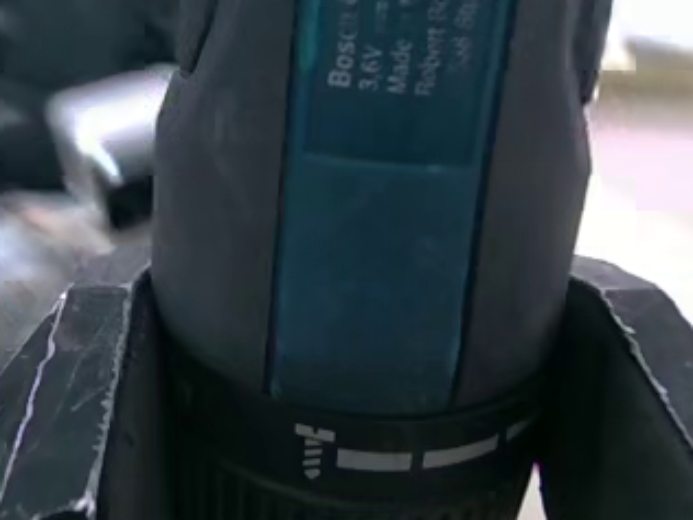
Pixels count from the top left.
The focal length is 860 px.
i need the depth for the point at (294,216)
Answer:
6.5 centimetres
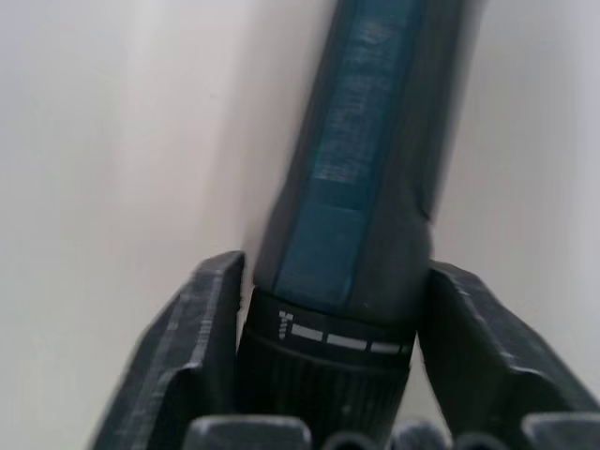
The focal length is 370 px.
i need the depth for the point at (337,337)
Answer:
7.2 centimetres
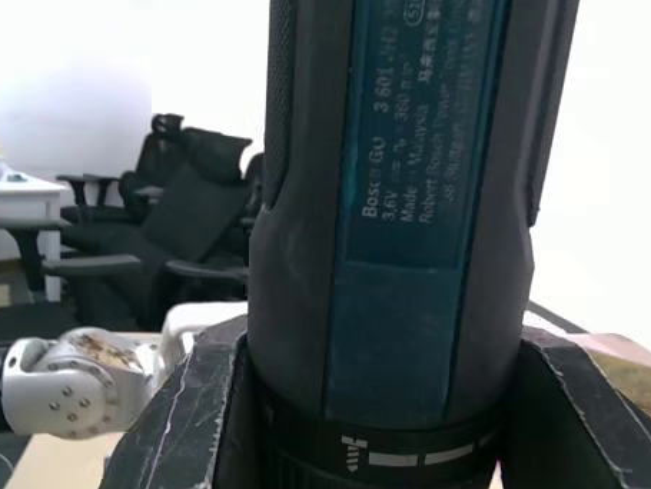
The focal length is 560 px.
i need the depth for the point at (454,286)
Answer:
6.3 centimetres
